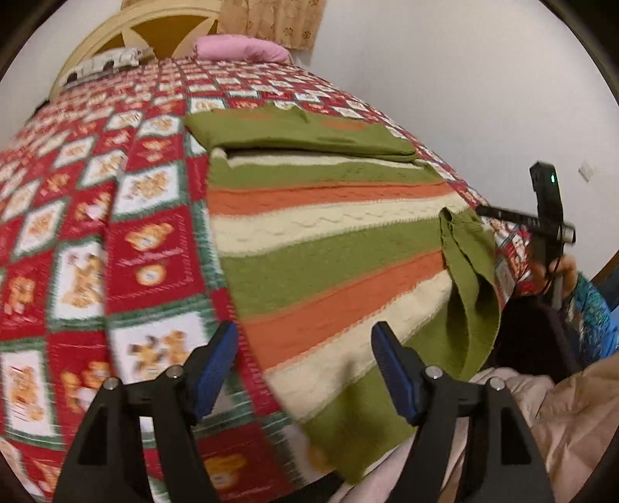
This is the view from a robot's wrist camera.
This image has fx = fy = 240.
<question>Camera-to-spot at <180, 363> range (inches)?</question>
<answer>Close to 4.9 inches.</answer>
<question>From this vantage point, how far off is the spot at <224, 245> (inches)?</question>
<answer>That's 7.5 inches.</answer>
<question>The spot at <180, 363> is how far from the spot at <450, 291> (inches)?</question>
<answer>Approximately 10.3 inches.</answer>
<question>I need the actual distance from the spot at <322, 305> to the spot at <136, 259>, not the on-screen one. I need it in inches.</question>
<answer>roughly 6.2 inches</answer>
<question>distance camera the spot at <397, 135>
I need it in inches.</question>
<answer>The depth is 22.1 inches.</answer>
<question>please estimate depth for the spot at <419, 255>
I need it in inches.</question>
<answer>I'd estimate 9.9 inches.</answer>
